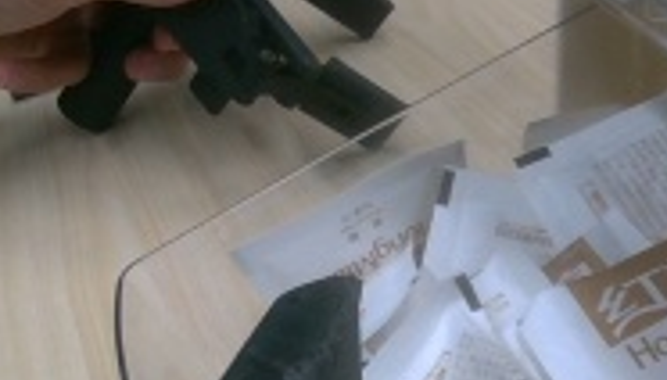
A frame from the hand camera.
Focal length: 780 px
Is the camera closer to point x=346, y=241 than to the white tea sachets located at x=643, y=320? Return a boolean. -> False
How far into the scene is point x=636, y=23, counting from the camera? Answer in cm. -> About 16.2 cm from the camera.
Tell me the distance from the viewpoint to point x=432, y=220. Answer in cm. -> Approximately 21.9 cm.
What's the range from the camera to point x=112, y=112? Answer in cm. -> It's 35.6 cm away.
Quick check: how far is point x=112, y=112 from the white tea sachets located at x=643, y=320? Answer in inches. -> Best guess: 10.2 in.
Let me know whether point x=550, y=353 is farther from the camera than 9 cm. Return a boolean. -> True
